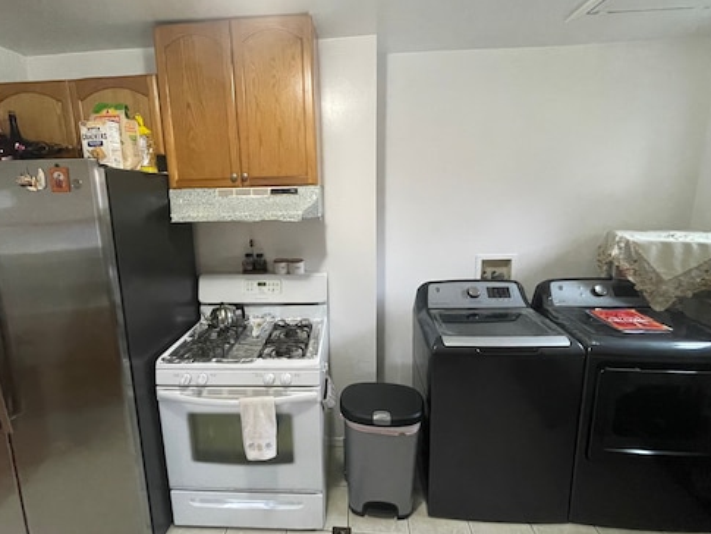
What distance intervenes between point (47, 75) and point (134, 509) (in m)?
2.37

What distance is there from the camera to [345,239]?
2176 mm

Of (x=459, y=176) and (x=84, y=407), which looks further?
(x=459, y=176)

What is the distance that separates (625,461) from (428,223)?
1520 mm

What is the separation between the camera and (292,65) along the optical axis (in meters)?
1.72

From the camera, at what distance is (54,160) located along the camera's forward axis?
127cm

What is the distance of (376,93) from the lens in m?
2.02

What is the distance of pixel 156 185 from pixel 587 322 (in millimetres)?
2200

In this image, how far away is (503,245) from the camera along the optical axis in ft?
8.01

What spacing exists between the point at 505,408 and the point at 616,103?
1.90 meters

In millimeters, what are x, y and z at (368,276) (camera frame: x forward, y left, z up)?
(2209, -71, -56)

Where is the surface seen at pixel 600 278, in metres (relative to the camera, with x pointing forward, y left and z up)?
(2.24, -1.41, -0.06)

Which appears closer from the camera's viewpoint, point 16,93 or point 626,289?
point 16,93

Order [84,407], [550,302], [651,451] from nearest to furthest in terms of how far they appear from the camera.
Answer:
[84,407]
[651,451]
[550,302]

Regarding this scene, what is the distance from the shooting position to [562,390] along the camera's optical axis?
1704 millimetres

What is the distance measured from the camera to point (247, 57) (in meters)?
1.71

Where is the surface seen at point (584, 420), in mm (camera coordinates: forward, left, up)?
(1728, -1016, -685)

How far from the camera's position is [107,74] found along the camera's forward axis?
2.04 meters

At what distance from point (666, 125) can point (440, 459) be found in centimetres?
231

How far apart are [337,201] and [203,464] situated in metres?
1.50

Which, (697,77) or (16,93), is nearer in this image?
(16,93)

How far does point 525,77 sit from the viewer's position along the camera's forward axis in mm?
2259

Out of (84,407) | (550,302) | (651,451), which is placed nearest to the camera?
(84,407)
